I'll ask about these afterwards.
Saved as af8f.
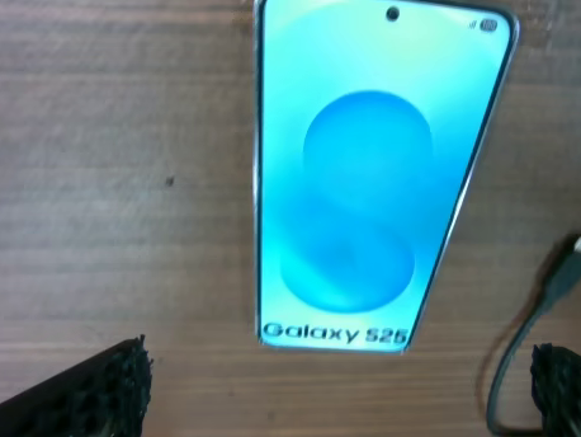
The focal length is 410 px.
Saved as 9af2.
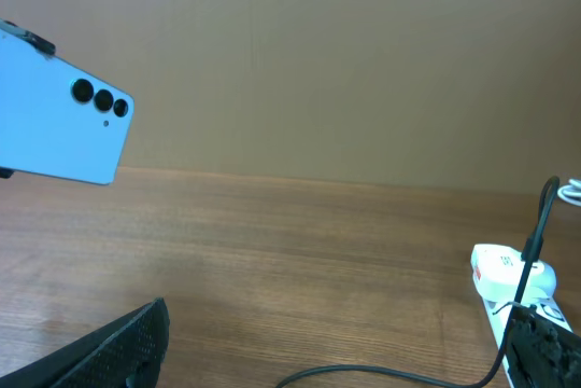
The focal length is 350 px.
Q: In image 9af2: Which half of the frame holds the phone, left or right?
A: Left
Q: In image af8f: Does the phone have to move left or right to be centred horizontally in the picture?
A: Left
